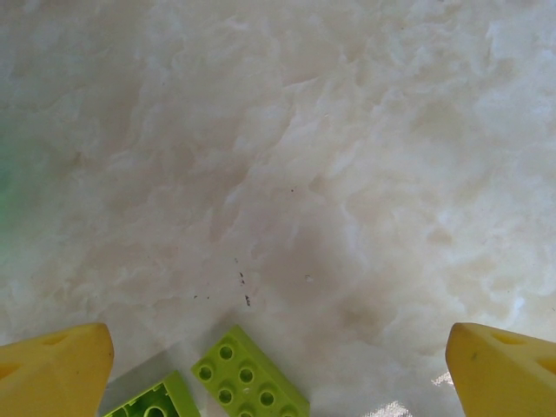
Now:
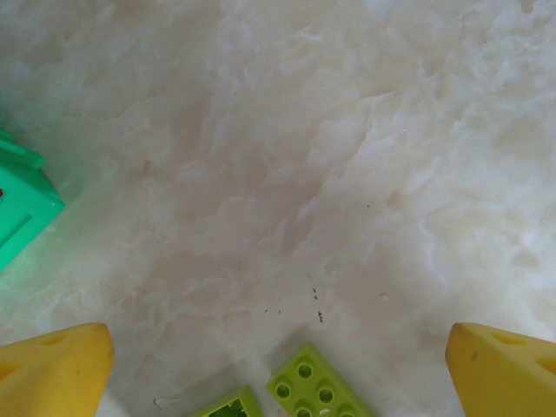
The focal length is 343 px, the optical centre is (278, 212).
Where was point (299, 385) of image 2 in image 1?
[221, 366]
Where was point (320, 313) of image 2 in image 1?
[247, 296]
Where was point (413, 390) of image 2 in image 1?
[336, 367]
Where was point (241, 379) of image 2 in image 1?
[171, 364]
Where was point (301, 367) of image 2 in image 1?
[222, 349]
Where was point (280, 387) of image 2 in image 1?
[203, 370]
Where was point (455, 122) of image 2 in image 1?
[375, 107]
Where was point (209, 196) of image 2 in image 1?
[139, 186]
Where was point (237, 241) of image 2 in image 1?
[166, 229]
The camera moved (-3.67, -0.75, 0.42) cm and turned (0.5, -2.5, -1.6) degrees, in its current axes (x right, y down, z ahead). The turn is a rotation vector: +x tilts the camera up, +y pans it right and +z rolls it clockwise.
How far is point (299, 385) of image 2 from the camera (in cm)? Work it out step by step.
In image 1: (221, 366)
Lens distortion: small
Corrected for the turn = (221, 366) rotated by (-0.5, 2.5, 1.6) degrees = (232, 367)
Parallax in x = 232 - 299 = -67 px
Pixels from centre = 232 - 278 = -46 px
Depth = (focal length · move right - pixels from centre · move ahead) / parallax = (343 · (-3.67) - (-46) · 0.42) / (-67) = (-1258.81 - (-19.32)) / (-67) = -1239.49 / (-67) = 18.5 cm
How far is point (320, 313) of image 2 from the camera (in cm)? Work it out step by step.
In image 1: (247, 296)
Lens distortion: small
Corrected for the turn = (247, 296) rotated by (-0.5, 2.5, 1.6) degrees = (260, 298)
Parallax in x = 260 - 320 = -60 px
Pixels from centre = 260 - 278 = -18 px
Depth = (focal length · move right - pixels from centre · move ahead) / parallax = (343 · (-3.67) - (-18) · 0.42) / (-60) = (-1258.81 - (-7.56)) / (-60) = -1251.25 / (-60) = 20.9 cm
